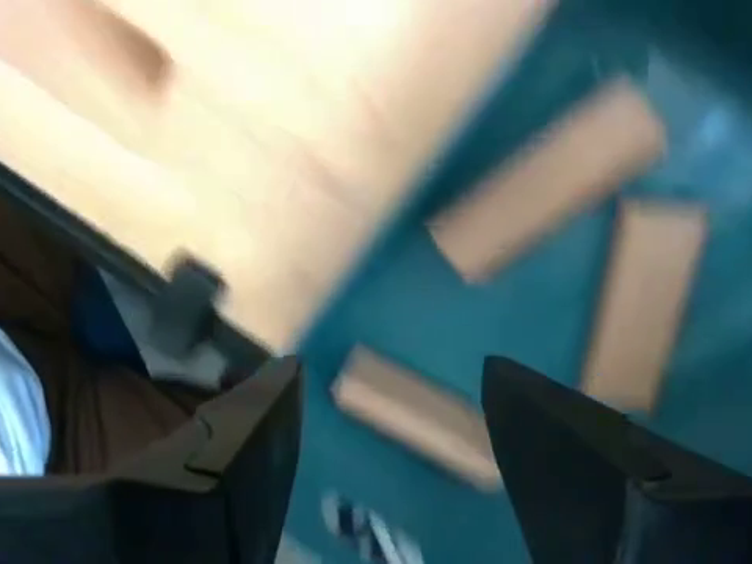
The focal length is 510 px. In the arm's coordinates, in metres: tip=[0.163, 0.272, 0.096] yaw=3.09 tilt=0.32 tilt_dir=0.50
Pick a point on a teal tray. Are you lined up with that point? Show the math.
Teal tray: at (723, 390)
Spot straight below the gripper: (441, 230)
Offset right in the picture ~ 0.102 m
Offset up in the picture ~ -0.048 m
Picture right, in the arm's axes = (cos(yaw), sin(yaw)) = (cos(3.09), sin(3.09)) = (-0.999, 0.052)
Picture up, in the arm's axes = (-sin(yaw), cos(yaw)) = (-0.052, -0.999)
Move = offset right * picture right + offset up * picture up = 0.102 * (-0.999, 0.052) + (-0.048) * (-0.052, -0.999) = (-0.099, 0.053) m
Goal = tip + move = (0.163, 0.272) + (-0.099, 0.053) = (0.064, 0.325) m
Length of the move = sqrt((-0.099)**2 + 0.053**2) = 0.112 m
Lined up (within 0.02 m)? 0.112 >= 0.02, so no
